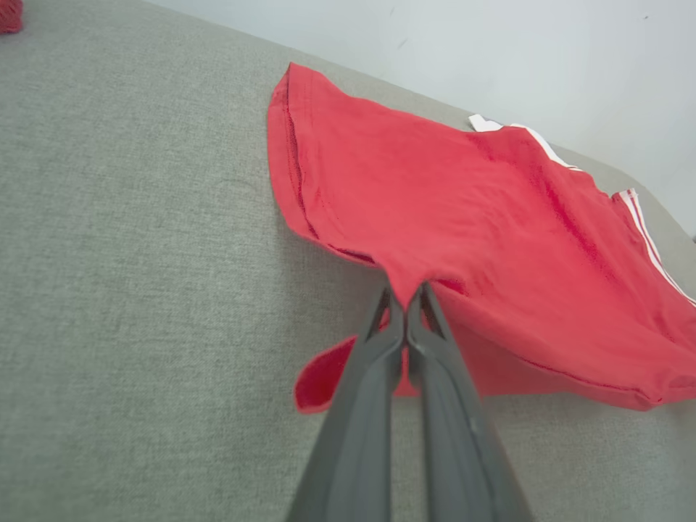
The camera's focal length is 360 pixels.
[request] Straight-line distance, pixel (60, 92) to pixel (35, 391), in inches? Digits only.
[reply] 6.8
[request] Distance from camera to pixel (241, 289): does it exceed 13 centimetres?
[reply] yes
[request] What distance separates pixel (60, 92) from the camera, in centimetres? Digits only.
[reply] 21.5
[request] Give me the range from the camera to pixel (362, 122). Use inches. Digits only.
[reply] 11.7
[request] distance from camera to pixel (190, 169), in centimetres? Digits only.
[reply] 20.8
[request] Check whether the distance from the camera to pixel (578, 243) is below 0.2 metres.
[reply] no
